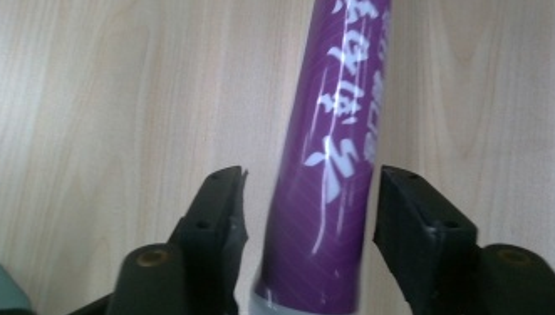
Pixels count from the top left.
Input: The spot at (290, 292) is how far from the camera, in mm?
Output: Approximately 86 millimetres.
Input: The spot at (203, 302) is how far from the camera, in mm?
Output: Approximately 75 millimetres.
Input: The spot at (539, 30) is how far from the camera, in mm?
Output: Approximately 165 millimetres.
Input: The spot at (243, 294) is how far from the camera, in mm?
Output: Approximately 165 millimetres.
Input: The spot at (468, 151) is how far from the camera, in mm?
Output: Approximately 160 millimetres.
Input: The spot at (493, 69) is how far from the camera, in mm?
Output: Approximately 165 millimetres.
